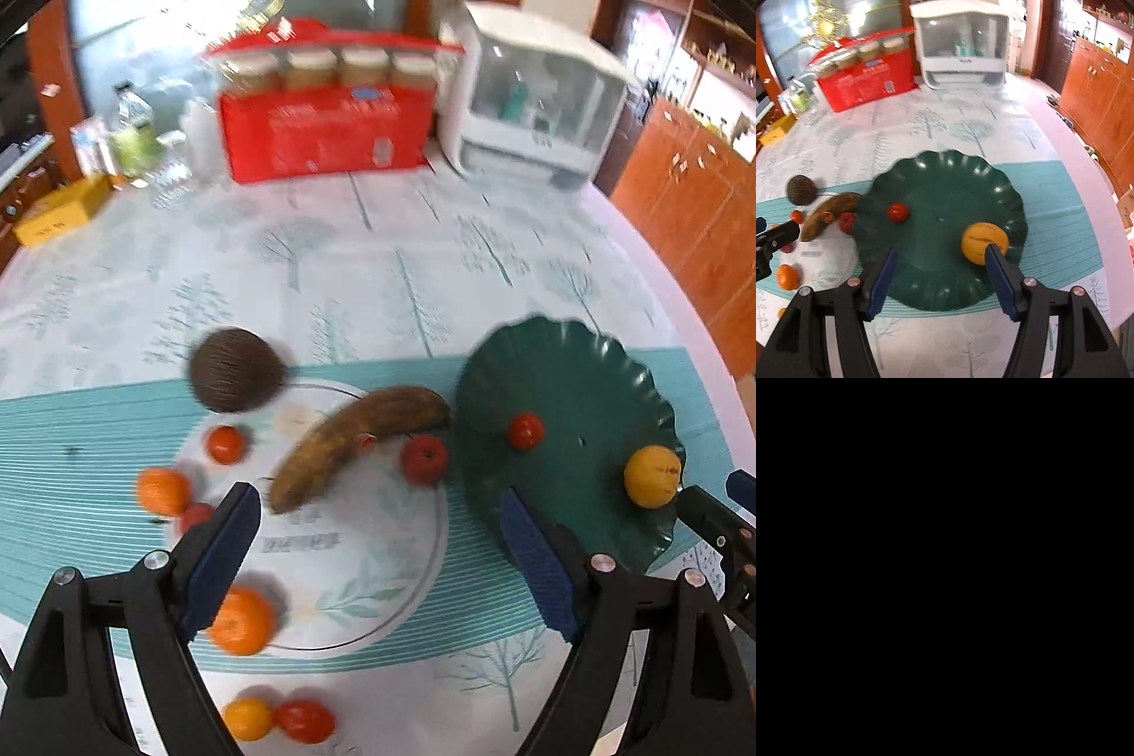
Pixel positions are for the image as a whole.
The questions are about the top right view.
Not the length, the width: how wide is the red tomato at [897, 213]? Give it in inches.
1.2 inches
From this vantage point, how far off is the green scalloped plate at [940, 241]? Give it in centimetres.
Its depth is about 23.4 centimetres.
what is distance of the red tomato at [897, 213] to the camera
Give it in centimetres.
Roughly 23.9 centimetres.
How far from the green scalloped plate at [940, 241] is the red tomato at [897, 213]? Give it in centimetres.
Straight line: 7.1 centimetres.
